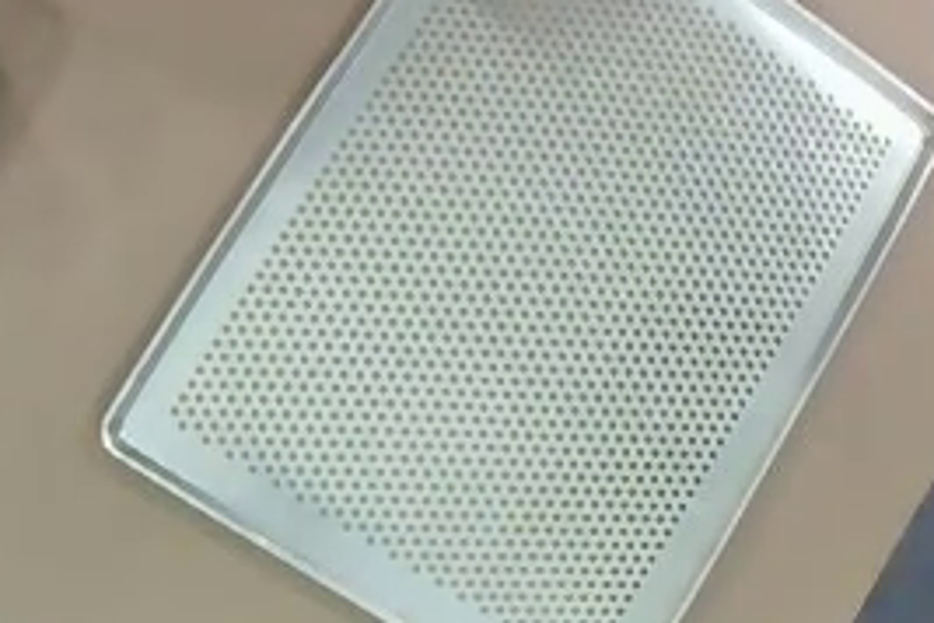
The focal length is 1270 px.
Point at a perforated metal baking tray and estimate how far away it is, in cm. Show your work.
Location: (498, 344)
Edges: (295, 123), (789, 430)
Size in pixels = sqrt((789 - 295)**2 + (430 - 123)**2) = 582 px
Real size ~ 30.7 cm
Distance from the camera = focal length * real size / size in pixels = 1270 * 30.7 / 582 = 67.0 cm
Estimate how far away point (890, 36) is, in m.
0.67
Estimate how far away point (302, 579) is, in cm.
64.1
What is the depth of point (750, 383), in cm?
66.3
